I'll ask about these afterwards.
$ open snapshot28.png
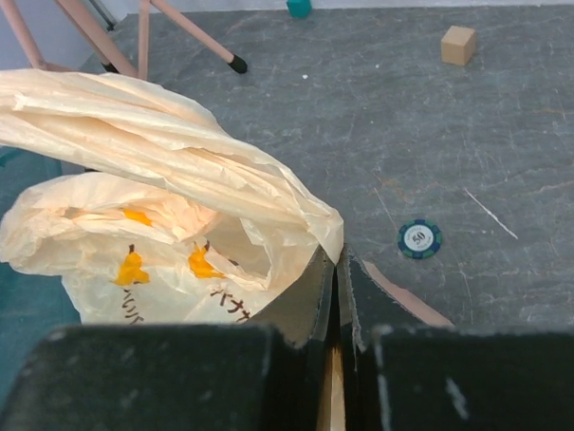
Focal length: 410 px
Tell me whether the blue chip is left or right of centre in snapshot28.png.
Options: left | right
right
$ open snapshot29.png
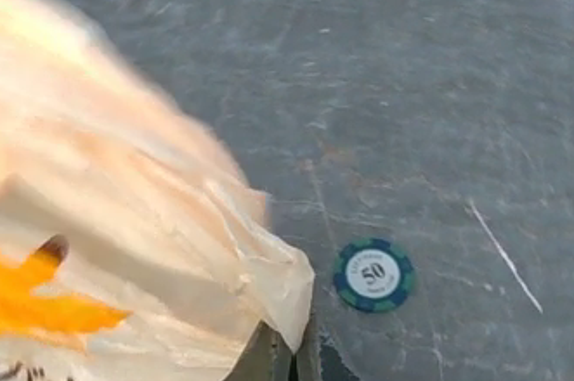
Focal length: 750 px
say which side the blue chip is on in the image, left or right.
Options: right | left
right
